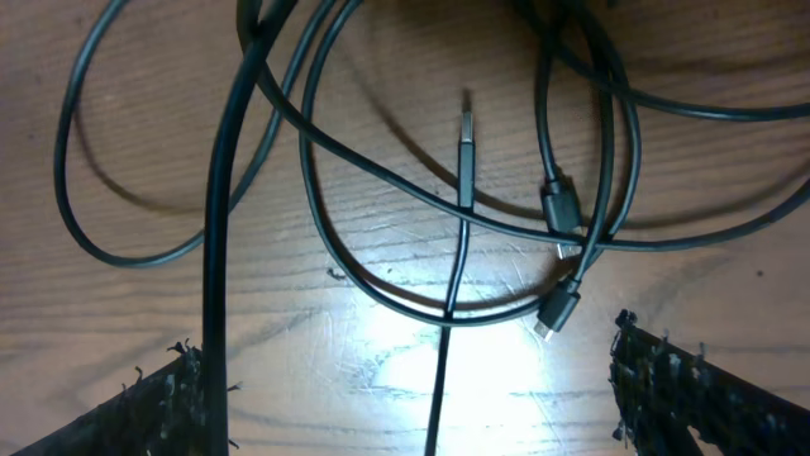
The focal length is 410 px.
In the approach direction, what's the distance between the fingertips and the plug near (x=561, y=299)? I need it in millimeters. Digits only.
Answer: 79
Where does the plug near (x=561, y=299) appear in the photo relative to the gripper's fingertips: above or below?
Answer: above
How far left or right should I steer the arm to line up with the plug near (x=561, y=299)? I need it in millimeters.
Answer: right: 70
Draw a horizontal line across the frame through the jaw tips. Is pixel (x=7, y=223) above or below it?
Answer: above
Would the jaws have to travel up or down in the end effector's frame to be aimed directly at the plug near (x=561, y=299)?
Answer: down
